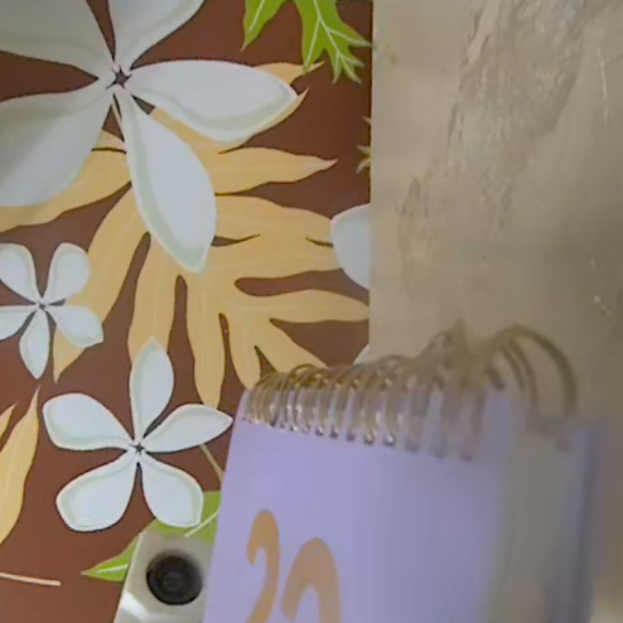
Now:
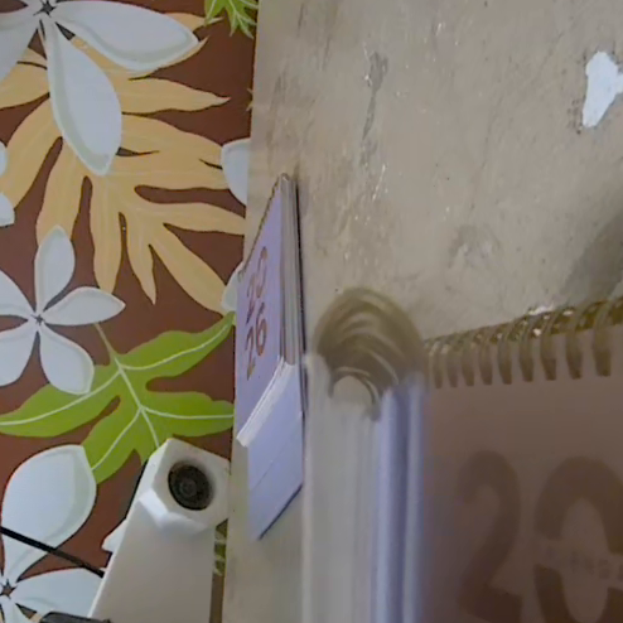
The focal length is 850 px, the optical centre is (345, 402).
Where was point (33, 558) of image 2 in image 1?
out of view
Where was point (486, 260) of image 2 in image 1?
out of view
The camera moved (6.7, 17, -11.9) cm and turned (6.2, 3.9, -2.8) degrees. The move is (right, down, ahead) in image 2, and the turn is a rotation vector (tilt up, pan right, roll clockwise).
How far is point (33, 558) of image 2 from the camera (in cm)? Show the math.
Same point in image 1: out of view, so can't triangulate
Estimated depth: about 77.8 cm
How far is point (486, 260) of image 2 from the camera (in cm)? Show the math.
Same point in image 1: out of view, so can't triangulate
Estimated depth: about 32.0 cm
